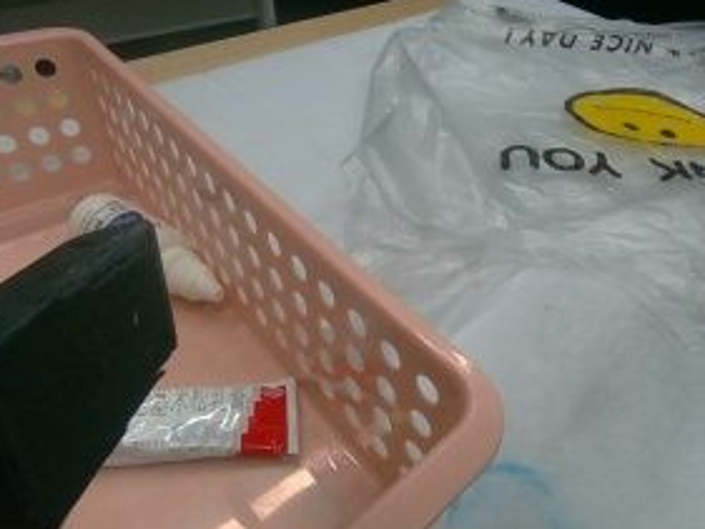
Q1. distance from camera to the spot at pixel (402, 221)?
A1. 0.300 meters

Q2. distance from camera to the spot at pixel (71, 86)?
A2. 0.290 meters

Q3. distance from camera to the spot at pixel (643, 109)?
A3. 0.392 meters

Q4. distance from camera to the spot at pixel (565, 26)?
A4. 0.463 meters

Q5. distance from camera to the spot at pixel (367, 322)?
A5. 0.154 meters

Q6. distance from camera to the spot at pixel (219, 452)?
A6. 0.195 meters

